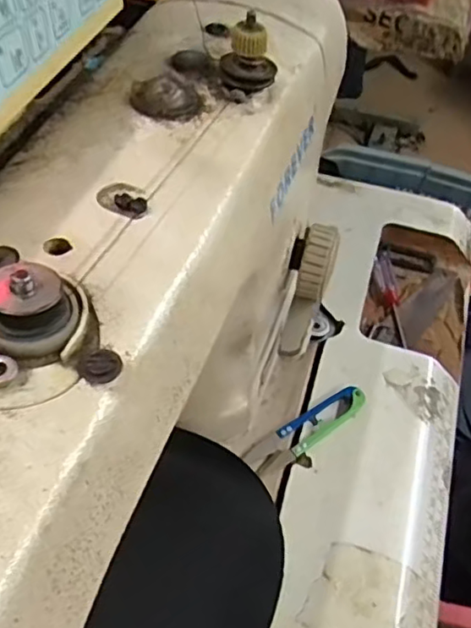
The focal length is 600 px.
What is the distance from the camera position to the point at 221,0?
34.4cm

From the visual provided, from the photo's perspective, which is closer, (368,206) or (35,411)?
(35,411)

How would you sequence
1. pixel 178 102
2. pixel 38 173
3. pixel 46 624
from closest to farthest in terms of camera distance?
pixel 46 624
pixel 38 173
pixel 178 102

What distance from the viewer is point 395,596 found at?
34.1 centimetres

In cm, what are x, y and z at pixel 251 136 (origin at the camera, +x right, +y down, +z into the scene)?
(0.7, -7.3, 26.4)

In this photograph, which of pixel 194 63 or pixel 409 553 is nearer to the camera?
pixel 194 63

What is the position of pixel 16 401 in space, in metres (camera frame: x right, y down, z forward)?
(-0.057, 0.024, 0.161)

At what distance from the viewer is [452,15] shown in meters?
0.81

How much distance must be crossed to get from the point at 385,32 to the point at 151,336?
77.8cm

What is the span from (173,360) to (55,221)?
2.33 inches

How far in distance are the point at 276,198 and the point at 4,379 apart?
164 millimetres

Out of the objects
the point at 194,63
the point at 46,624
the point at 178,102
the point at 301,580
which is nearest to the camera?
the point at 46,624

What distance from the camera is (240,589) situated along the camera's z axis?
1.111 ft

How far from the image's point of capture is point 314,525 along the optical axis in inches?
14.53

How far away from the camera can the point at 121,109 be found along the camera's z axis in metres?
0.26

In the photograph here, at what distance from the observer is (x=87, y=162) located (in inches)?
9.07

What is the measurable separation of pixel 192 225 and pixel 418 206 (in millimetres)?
395

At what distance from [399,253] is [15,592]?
503 millimetres

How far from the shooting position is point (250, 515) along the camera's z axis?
0.36 metres

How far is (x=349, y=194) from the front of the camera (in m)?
0.59

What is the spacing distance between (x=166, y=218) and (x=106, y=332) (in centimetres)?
5.4

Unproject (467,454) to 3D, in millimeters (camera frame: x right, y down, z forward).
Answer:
(269, 163, 668)

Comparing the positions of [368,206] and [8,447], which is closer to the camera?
[8,447]
